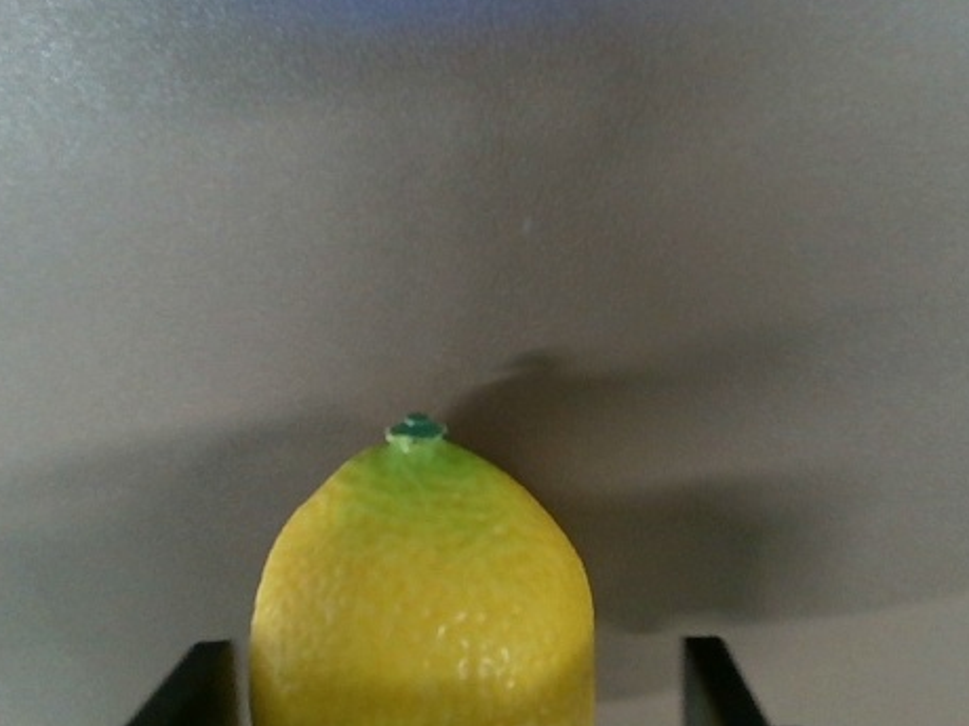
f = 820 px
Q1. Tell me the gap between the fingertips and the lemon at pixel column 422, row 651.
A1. 0.047 m

